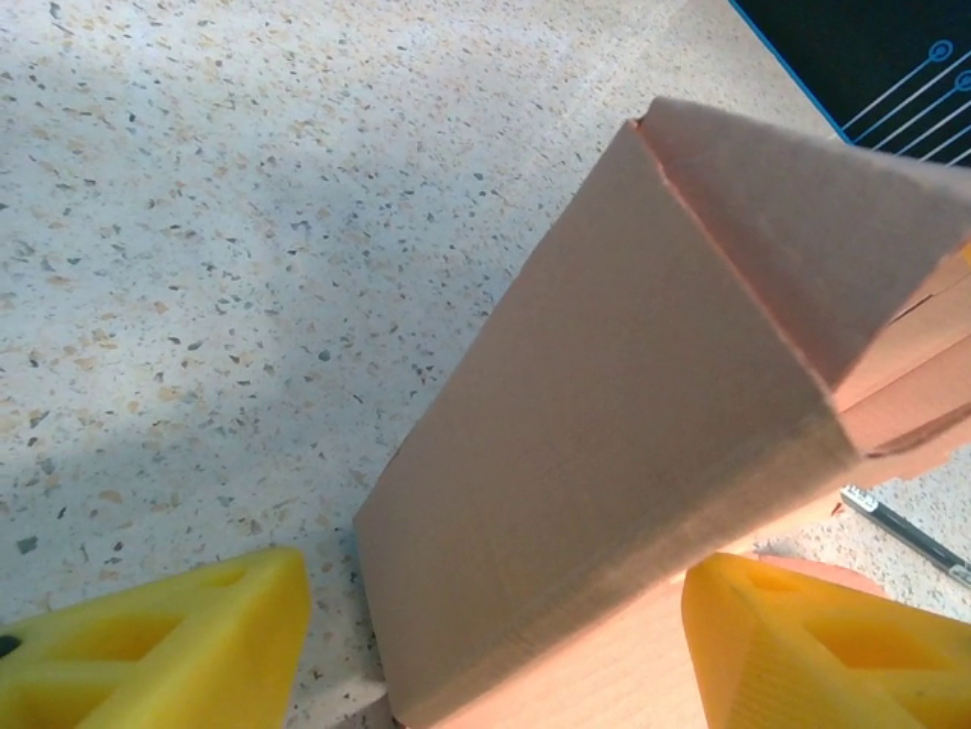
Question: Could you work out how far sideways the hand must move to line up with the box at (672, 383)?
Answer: 0.8 in right

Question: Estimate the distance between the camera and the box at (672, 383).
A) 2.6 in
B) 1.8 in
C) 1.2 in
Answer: A)

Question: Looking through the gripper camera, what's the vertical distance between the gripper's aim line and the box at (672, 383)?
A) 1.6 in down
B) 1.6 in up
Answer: B)

